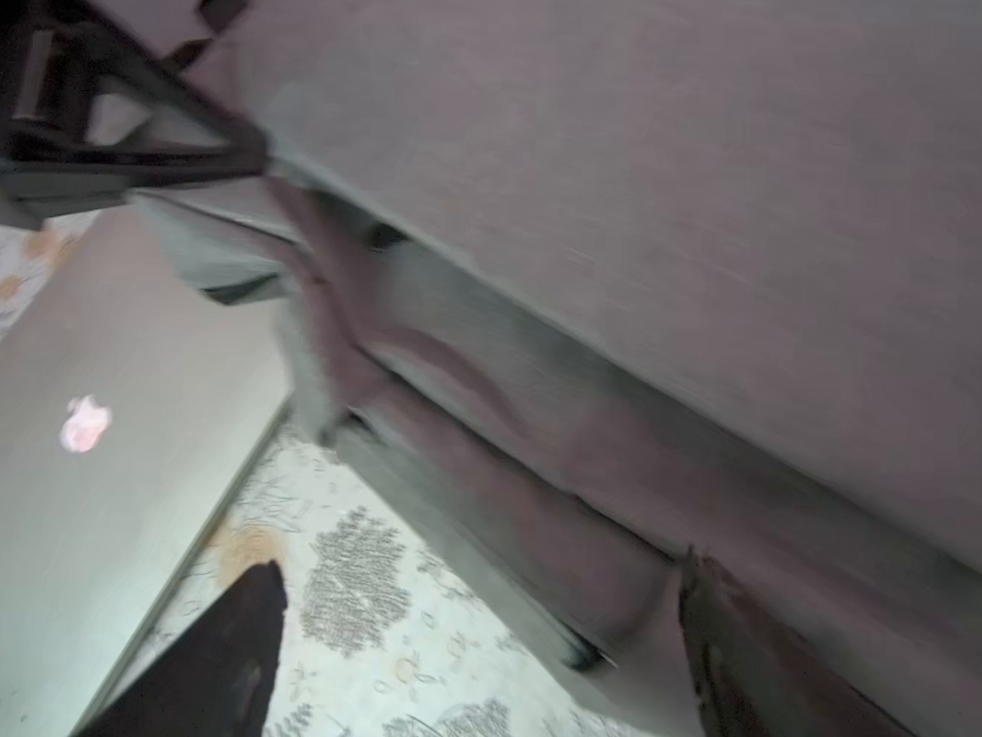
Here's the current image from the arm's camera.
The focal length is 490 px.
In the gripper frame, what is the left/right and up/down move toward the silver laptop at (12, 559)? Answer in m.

Move the gripper 0.274 m left and 0.158 m down.

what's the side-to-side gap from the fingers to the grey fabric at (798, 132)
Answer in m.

Should be 0.109 m right.

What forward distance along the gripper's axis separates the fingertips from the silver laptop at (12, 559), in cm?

Something like 13.3 cm.

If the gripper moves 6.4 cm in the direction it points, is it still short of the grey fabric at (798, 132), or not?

yes

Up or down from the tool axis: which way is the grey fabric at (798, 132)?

To aim directly at the grey fabric at (798, 132), the end effector must shift, in its own frame, up.

